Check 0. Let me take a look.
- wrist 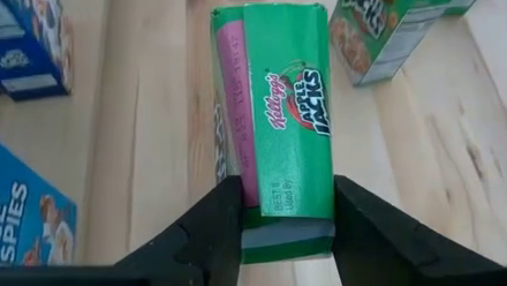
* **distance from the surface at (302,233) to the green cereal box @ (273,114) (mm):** 32
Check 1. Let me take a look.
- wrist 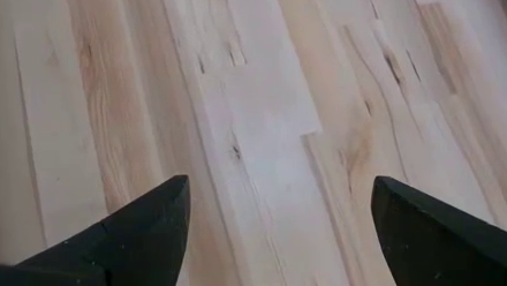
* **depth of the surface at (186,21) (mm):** 316
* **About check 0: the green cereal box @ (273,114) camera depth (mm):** 102
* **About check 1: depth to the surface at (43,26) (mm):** 299
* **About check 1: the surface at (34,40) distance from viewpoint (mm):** 295
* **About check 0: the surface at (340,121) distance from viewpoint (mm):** 345
